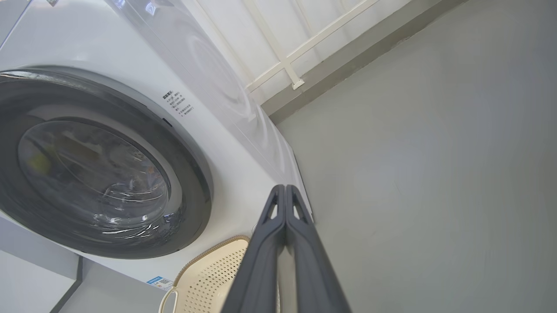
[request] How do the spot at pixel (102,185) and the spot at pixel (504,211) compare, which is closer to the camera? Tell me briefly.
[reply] The spot at pixel (504,211), I think.
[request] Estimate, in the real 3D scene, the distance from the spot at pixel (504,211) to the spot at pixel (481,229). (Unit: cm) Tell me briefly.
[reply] ~5.4 cm
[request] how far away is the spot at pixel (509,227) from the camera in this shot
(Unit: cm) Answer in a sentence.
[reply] The depth is 35.0 cm.
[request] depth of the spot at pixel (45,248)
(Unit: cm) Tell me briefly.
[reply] Depth: 100.2 cm.
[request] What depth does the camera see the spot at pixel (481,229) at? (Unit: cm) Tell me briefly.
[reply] Looks like 37.3 cm.
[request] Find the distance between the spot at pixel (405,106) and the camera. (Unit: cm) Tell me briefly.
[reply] 72.1 cm or so.
